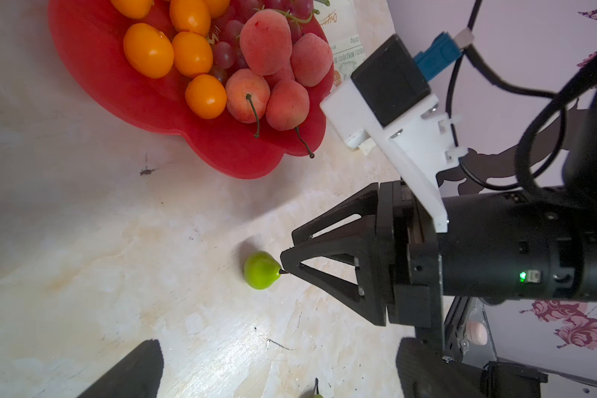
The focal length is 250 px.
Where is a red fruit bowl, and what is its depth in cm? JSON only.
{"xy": [89, 26], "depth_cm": 15.1}
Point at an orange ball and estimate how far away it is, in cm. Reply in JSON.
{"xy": [193, 48], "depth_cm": 19.6}
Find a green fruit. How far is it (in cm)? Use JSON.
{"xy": [262, 268], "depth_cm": 21.4}
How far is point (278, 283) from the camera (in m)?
0.257
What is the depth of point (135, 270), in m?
0.179
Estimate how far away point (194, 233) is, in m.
0.209
